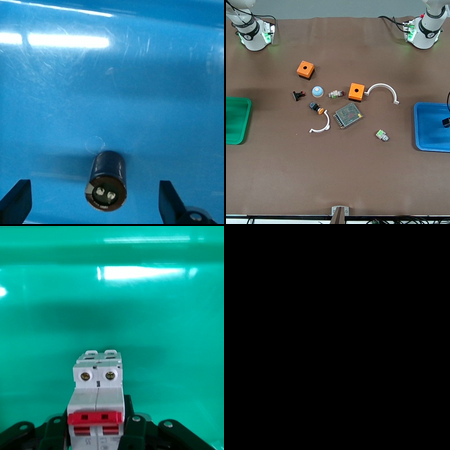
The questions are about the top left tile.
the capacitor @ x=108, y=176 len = 1.9 in
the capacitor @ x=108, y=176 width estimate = 1.0 in
